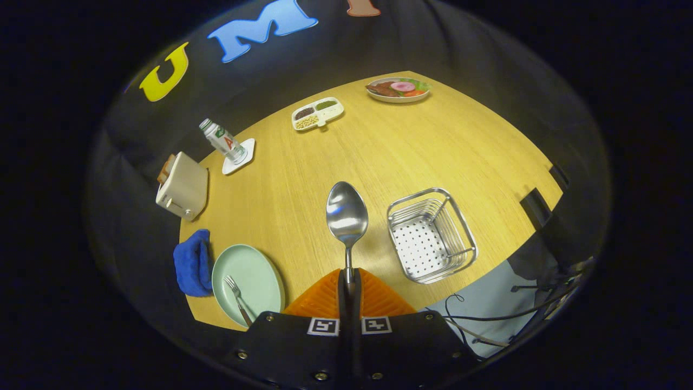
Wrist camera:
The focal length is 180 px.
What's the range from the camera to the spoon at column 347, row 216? about 15.8 cm
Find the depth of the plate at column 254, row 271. about 27.4 cm
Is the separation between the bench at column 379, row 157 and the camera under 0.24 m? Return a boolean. false
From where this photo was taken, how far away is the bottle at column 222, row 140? about 38.2 cm
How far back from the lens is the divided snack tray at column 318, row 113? about 47.0 cm
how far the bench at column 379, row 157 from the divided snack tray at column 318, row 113 about 28.7 cm
